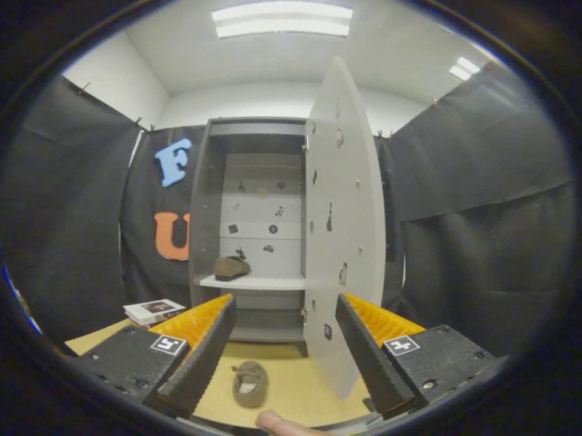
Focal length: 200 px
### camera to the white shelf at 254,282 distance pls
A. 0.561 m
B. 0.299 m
A. 0.561 m

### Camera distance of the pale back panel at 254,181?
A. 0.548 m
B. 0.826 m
B. 0.826 m

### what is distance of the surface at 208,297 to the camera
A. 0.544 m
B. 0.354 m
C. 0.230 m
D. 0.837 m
A. 0.544 m

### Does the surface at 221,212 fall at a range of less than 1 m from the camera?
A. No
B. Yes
B. Yes

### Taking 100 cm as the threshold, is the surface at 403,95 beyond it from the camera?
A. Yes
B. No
A. Yes

